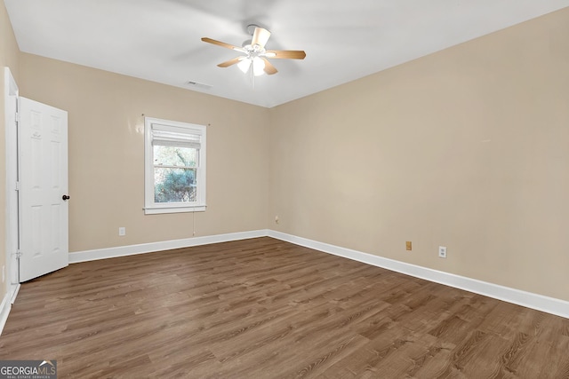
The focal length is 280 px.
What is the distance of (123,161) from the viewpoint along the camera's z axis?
14.0ft

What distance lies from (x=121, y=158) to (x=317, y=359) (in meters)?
3.98

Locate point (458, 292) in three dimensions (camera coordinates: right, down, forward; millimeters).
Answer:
(1887, 1120, 3012)

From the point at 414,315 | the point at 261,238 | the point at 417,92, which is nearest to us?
the point at 414,315

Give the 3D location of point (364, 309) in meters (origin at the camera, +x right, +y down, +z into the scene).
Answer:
(0.75, 1.12, 2.59)

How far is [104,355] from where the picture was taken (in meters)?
1.85

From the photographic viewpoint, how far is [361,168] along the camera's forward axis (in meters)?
4.20

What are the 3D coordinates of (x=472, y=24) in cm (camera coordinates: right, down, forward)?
(189, -166, 278)

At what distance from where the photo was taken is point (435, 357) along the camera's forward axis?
1.89 metres

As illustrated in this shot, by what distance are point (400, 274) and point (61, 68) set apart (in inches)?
208

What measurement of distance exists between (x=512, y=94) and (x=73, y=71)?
5372 millimetres

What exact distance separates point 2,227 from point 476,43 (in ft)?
16.2

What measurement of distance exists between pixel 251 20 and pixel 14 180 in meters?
2.97

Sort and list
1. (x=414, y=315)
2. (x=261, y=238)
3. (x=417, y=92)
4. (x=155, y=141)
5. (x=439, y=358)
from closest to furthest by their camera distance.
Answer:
(x=439, y=358), (x=414, y=315), (x=417, y=92), (x=155, y=141), (x=261, y=238)

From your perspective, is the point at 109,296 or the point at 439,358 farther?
the point at 109,296

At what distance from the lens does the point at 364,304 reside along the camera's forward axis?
2.68 meters

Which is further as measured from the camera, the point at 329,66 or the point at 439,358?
the point at 329,66

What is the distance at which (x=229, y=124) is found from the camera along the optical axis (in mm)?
5418

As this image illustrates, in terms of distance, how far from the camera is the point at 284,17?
272 centimetres

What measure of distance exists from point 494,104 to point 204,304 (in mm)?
3571

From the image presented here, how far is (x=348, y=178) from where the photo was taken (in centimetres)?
440

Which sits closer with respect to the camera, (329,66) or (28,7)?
(28,7)

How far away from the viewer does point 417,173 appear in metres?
3.54
